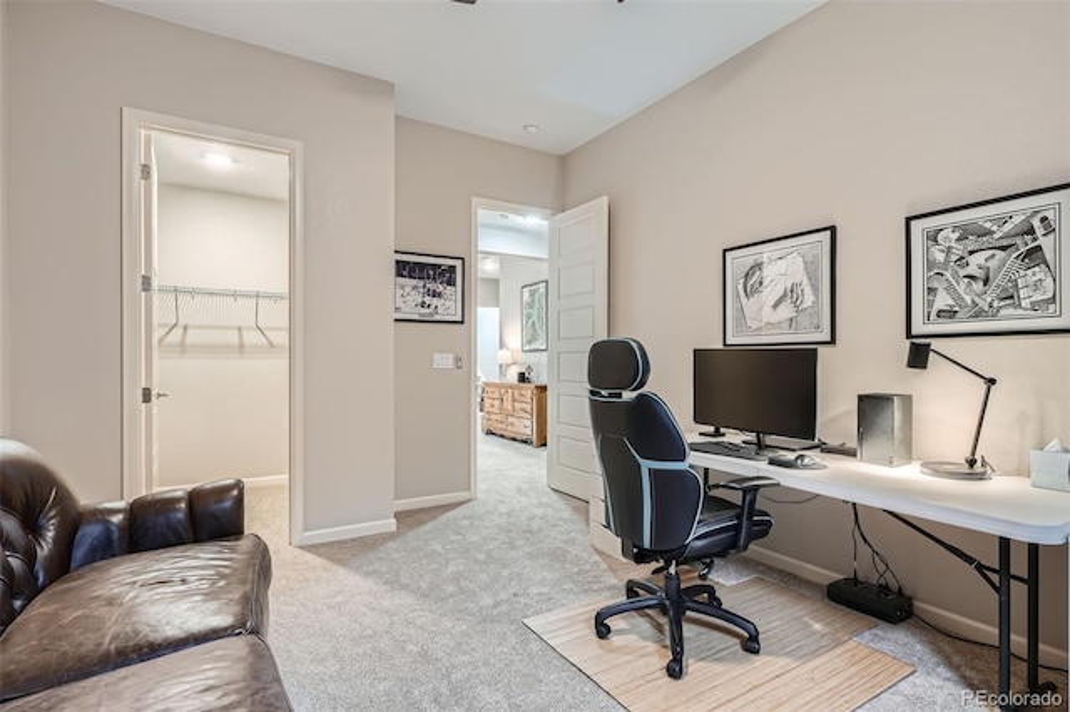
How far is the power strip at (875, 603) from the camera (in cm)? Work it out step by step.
Edges: (828, 584), (912, 616)
Physical size ≈ 40.8 cm
Size in pixels = √((912 − 828)² + (616 − 584)²) = 90 px
Focal length ≈ 520 px
Distance = focal length × physical size ÷ size in pixels = 520 × 40.8 ÷ 90 = 235.7 cm
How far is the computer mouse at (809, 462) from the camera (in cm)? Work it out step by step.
Edges: (795, 461), (825, 462)
Physical size ≈ 13.1 cm
Size in pixels = √((825 − 795)² + (462 − 461)²) = 30 px
Distance = focal length × physical size ÷ size in pixels = 520 × 13.1 ÷ 30 = 227.1 cm
